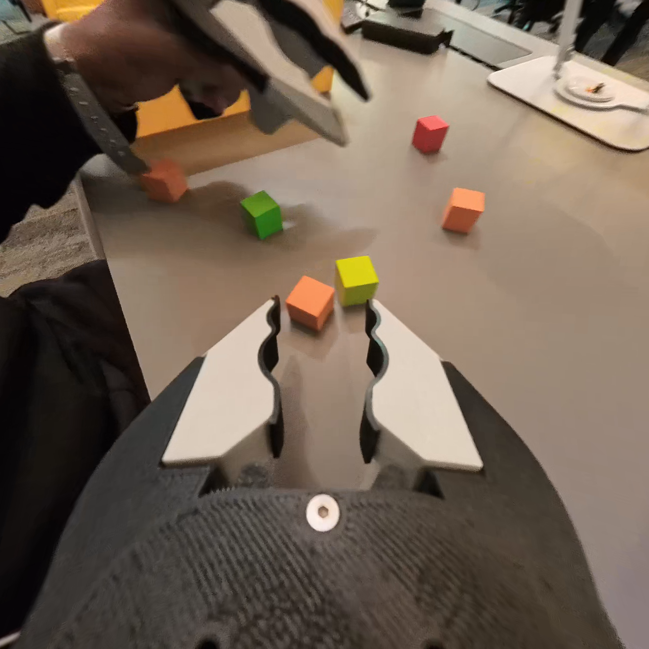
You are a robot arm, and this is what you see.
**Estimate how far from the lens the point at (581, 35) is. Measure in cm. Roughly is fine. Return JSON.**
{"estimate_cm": 135}

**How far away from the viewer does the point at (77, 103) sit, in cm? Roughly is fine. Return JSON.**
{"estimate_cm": 20}

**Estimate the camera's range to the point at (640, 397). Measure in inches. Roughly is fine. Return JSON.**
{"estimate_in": 7}

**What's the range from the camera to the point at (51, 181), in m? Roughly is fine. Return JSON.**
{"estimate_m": 0.25}

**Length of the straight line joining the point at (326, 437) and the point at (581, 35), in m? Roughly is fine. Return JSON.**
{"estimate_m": 2.30}

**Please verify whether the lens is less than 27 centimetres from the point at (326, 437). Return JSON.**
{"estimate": true}

